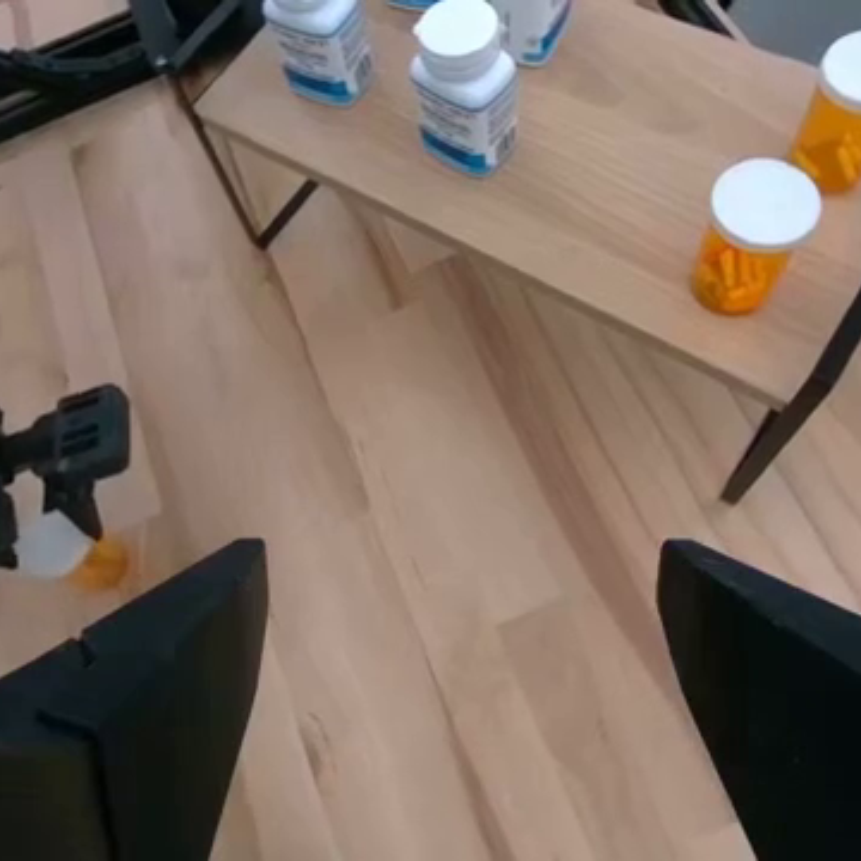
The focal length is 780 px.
Report x, y, z in centimetres for the white bottle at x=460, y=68, relative to the camera, with axes x forward, y left, z up.
(37.3, -3.0, 17.7)
